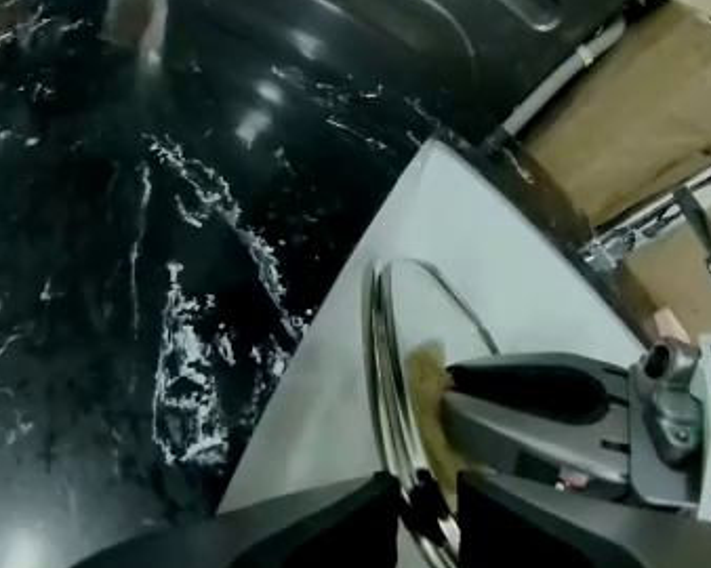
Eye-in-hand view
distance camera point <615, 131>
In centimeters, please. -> 27 cm
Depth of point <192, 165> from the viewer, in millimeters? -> 109 mm
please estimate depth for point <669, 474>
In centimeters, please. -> 7 cm
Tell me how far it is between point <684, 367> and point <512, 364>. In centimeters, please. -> 9 cm
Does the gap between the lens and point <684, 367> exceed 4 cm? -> yes
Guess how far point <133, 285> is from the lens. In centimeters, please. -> 8 cm
